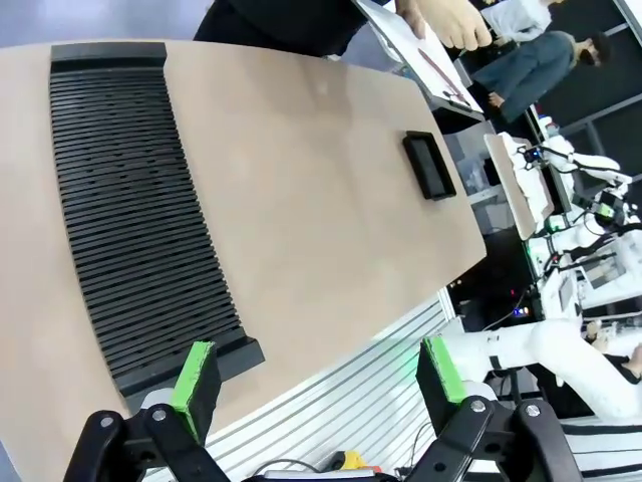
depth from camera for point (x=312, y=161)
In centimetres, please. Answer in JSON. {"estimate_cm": 64.9}
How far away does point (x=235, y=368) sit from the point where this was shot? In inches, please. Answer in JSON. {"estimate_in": 15.9}
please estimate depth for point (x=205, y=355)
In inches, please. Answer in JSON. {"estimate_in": 5.0}
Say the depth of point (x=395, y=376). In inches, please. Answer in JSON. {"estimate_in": 33.6}
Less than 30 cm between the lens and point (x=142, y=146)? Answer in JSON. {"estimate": false}
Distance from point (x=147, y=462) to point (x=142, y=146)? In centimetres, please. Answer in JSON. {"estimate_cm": 42.9}
